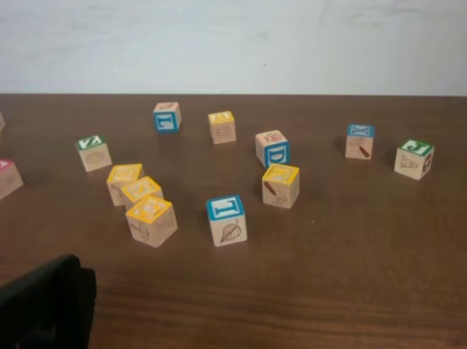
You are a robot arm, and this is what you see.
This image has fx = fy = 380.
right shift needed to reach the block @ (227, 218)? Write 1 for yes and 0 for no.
0

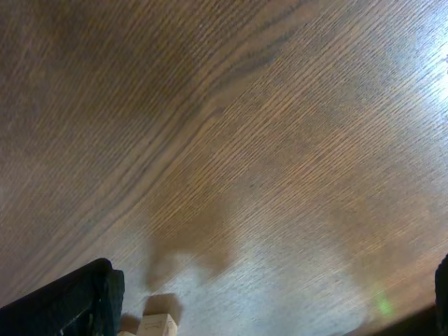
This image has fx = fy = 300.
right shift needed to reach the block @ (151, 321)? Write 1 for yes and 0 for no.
0

